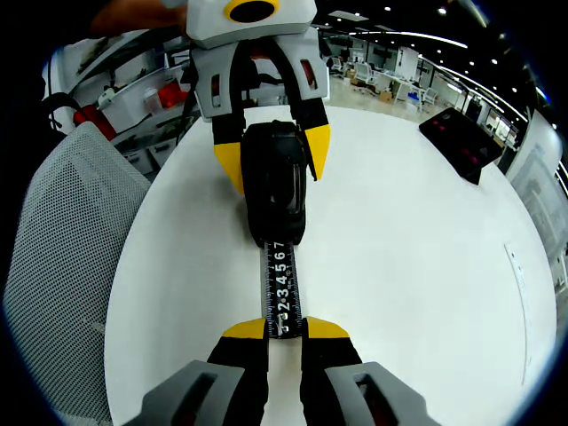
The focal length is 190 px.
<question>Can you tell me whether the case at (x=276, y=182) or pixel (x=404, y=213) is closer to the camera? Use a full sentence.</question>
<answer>Of pixel (x=404, y=213) and the case at (x=276, y=182), the one nearer the lens is the case at (x=276, y=182).</answer>
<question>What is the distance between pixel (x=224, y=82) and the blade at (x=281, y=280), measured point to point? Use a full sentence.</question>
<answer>The 3D distance between pixel (x=224, y=82) and the blade at (x=281, y=280) comes to 154 mm.</answer>
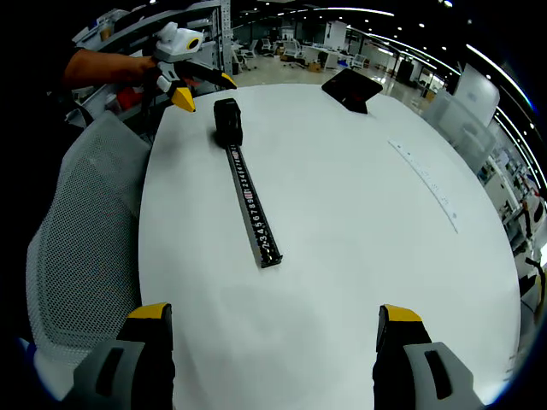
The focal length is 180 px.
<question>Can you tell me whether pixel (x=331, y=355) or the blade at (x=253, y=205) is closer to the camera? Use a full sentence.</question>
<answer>Of the blade at (x=253, y=205) and pixel (x=331, y=355), the one nearer the lens is pixel (x=331, y=355).</answer>
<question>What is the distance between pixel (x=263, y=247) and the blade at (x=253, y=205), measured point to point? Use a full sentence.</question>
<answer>The 3D distance between pixel (x=263, y=247) and the blade at (x=253, y=205) comes to 64 mm.</answer>
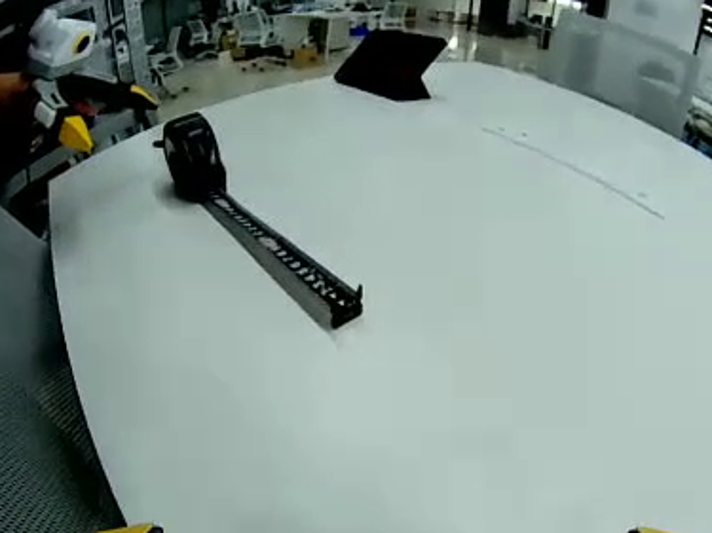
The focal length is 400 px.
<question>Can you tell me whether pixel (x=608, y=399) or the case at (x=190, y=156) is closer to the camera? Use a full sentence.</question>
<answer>Of the case at (x=190, y=156) and pixel (x=608, y=399), the one nearer the lens is pixel (x=608, y=399).</answer>
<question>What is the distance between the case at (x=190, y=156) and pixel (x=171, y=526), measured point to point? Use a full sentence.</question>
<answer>The 3D distance between the case at (x=190, y=156) and pixel (x=171, y=526) comes to 334 mm.</answer>
